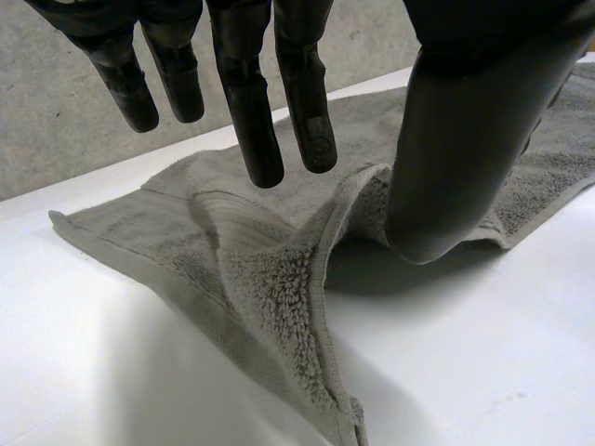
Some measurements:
**Please tell me whether the spot at (182, 136) or the spot at (108, 400) is farther from the camera. Reply in plain English.**
Farther: the spot at (182, 136)

**Between the spot at (108, 400) and the spot at (404, 418), how far is it (cm)? Reply in plain English.**
Looks like 13.7 cm.

**the depth at the spot at (48, 147) (cm)? Reply in plain English.**
Looks like 58.4 cm.

**The spot at (483, 366) nearer to the lens than the spot at (465, 289)?**
yes

